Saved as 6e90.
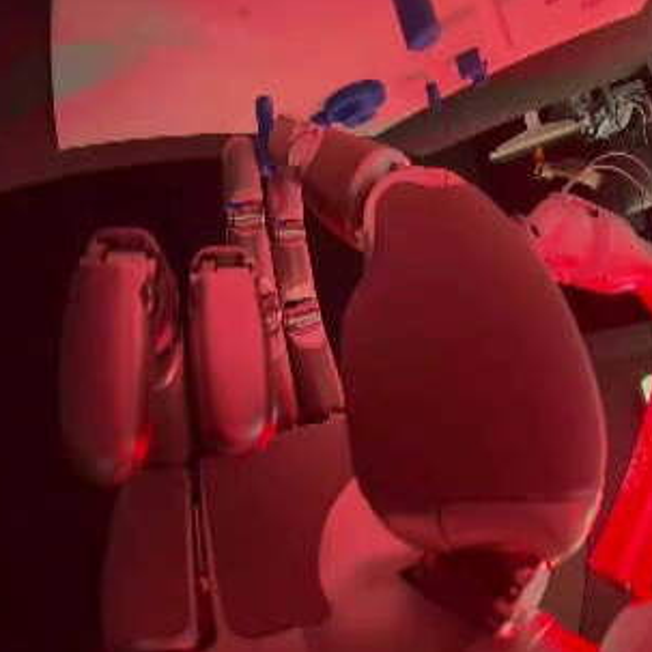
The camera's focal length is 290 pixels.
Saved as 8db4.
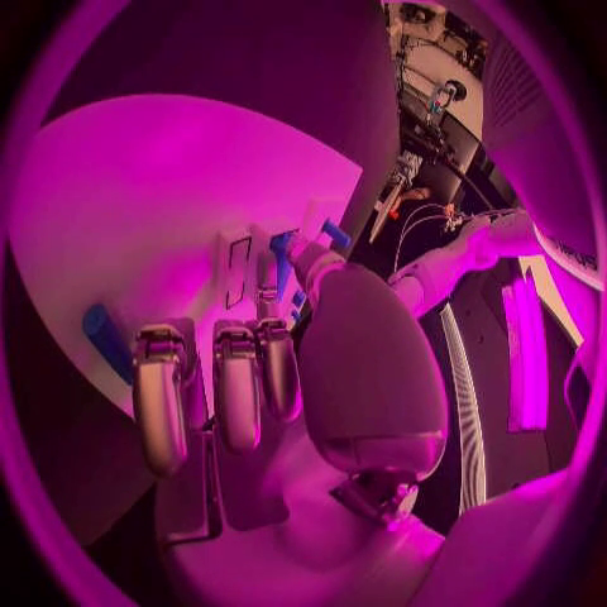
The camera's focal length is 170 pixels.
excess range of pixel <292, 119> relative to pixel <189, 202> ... 2 centimetres
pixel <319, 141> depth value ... 13 centimetres
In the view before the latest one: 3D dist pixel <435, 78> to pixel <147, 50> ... 27 centimetres
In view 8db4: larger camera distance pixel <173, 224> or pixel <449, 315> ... pixel <449, 315>
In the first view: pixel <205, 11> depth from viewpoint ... 9 centimetres
